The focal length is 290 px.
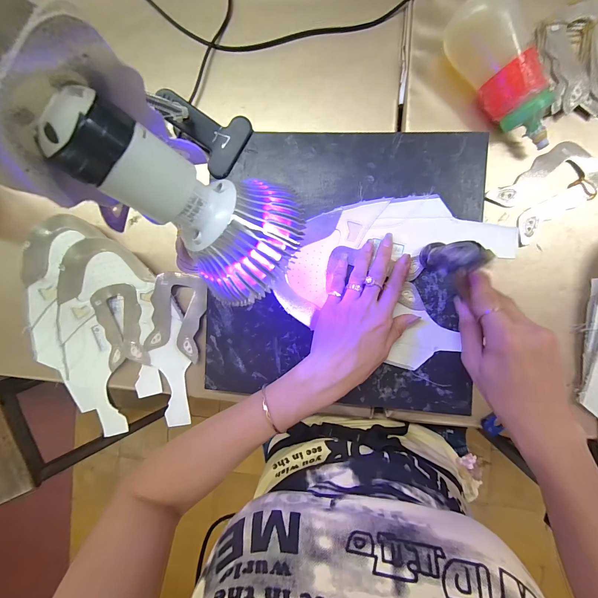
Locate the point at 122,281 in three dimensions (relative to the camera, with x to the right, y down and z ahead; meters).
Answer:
(-0.228, -0.023, 0.381)

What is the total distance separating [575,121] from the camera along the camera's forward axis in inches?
12.65

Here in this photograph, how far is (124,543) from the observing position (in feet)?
0.80

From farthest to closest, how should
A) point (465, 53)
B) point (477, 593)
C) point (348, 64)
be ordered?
point (348, 64) → point (465, 53) → point (477, 593)

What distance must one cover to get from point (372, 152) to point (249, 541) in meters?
0.37

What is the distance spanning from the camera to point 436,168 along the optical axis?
1.046 ft

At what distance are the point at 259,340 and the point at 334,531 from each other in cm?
20.1

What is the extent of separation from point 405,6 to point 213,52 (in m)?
0.23

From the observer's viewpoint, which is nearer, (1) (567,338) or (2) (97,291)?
(1) (567,338)

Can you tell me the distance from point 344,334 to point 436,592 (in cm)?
18.2

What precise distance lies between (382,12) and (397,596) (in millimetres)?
537

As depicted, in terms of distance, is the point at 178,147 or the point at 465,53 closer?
the point at 178,147

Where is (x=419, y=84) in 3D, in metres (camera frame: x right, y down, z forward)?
(0.140, -0.249, 0.341)

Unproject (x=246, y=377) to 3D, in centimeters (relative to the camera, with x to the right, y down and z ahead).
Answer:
(-6.3, 9.4, 35.2)

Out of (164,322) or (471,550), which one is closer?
(471,550)

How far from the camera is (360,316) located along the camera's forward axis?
28.5cm

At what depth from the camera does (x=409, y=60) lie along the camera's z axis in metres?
0.34

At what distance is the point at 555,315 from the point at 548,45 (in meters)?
0.29

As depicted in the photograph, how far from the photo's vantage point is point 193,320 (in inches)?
14.68

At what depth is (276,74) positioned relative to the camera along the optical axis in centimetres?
36.2

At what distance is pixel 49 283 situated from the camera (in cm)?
39.5

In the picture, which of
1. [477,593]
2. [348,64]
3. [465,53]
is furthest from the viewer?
[348,64]

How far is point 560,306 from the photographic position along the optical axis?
332mm
